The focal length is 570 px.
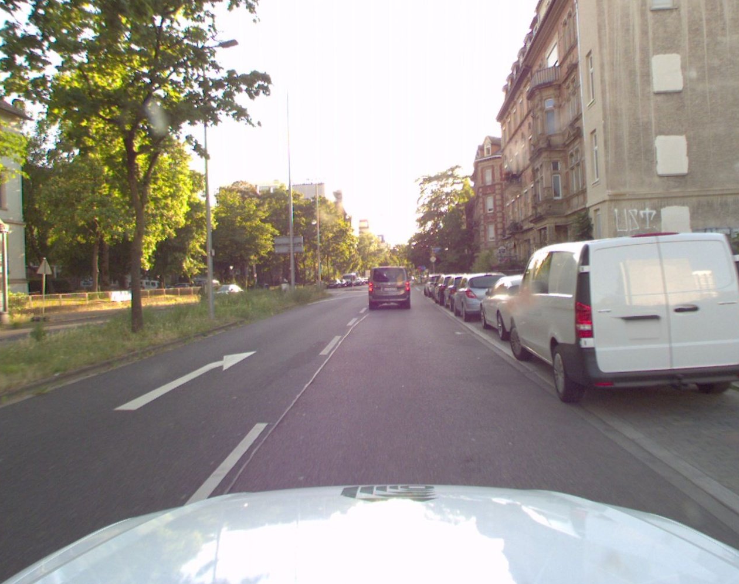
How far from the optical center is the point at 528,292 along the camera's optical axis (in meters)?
8.56

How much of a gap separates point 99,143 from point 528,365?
9.58 metres

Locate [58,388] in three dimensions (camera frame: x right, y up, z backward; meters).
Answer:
(-4.33, -1.31, -8.09)

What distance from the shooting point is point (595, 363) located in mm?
5868

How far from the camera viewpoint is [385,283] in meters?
24.4

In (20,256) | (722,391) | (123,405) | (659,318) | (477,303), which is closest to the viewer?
(659,318)

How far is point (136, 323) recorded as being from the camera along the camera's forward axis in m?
13.6

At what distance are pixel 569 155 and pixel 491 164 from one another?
134ft

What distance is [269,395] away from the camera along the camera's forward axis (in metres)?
7.35

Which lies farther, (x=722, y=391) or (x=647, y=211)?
(x=647, y=211)

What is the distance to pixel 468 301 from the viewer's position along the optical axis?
17465 millimetres

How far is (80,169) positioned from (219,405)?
35.2 metres

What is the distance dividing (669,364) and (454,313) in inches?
603

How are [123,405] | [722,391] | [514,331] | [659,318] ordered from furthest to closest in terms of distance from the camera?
[514,331]
[123,405]
[722,391]
[659,318]

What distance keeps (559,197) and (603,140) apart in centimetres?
735

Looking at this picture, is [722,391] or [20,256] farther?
[20,256]

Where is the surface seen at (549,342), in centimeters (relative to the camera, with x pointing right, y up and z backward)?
(226, -62, -713)

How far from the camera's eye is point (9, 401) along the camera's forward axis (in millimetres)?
7275

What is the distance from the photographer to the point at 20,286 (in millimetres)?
39946

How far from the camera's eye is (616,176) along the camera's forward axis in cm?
2489

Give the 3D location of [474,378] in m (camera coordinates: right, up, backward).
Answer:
(1.51, -1.22, -8.19)

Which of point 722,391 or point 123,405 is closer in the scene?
point 722,391

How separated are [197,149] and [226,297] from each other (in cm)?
1121
